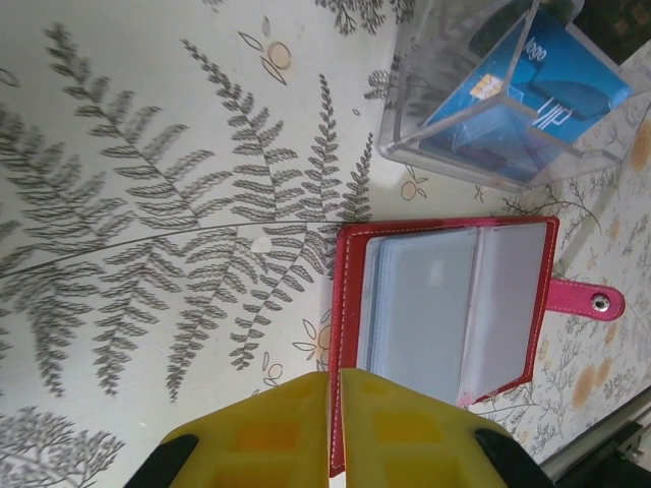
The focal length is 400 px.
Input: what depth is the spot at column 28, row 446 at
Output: 10.1 cm.
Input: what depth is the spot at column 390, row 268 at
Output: 14.9 cm.
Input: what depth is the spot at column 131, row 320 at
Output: 10.9 cm.
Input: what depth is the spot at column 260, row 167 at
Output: 12.3 cm.
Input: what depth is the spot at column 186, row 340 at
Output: 12.0 cm.
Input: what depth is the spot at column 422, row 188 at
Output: 16.7 cm.
